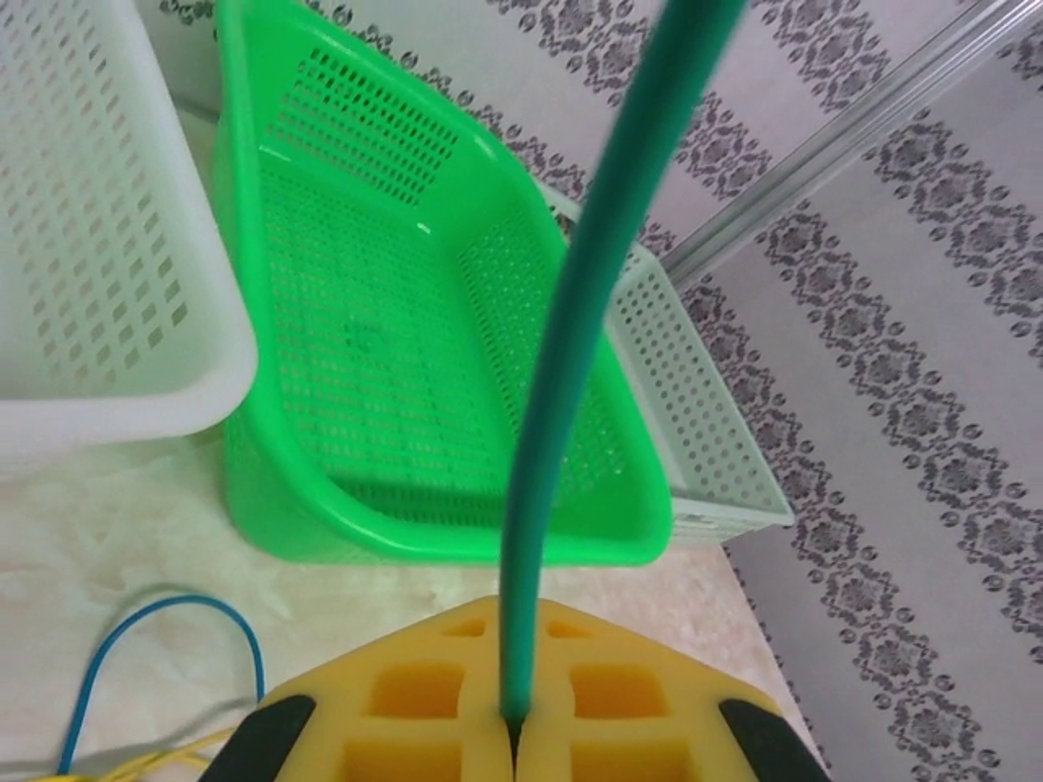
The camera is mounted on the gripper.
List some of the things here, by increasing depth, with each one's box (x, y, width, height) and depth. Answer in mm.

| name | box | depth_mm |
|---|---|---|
| blue cable | [57, 595, 209, 180] | 213 |
| white plastic basket | [0, 0, 256, 477] | 235 |
| green plastic basket | [215, 0, 456, 565] | 491 |
| white plastic basket | [543, 187, 251, 356] | 614 |

